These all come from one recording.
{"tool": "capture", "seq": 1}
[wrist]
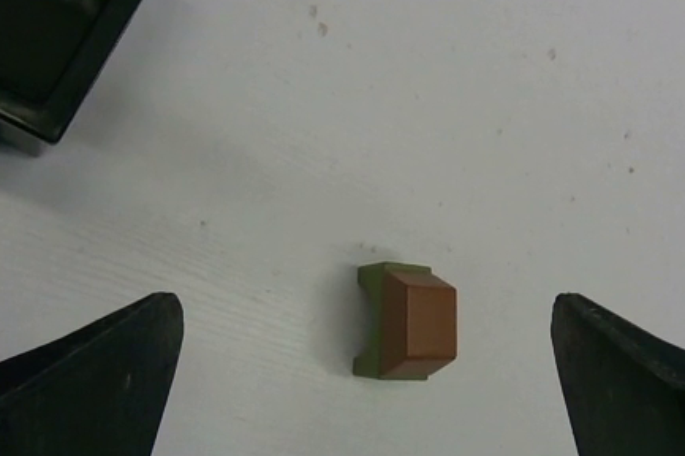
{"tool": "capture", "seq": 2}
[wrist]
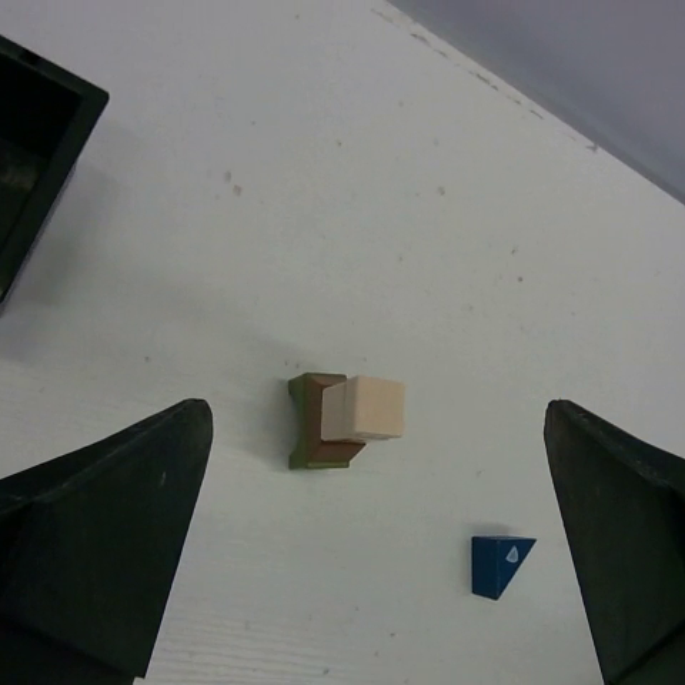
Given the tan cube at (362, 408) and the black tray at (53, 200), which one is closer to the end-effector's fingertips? The tan cube.
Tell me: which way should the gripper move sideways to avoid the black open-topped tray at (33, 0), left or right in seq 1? Right.
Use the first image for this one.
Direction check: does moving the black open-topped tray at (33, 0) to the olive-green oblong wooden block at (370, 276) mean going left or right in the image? Right.
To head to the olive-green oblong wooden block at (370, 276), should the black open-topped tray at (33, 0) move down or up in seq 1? Down.
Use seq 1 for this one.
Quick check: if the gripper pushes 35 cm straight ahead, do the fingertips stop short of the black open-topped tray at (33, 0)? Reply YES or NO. NO.
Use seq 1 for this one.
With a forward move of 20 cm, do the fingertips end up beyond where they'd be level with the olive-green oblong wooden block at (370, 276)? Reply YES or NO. YES.
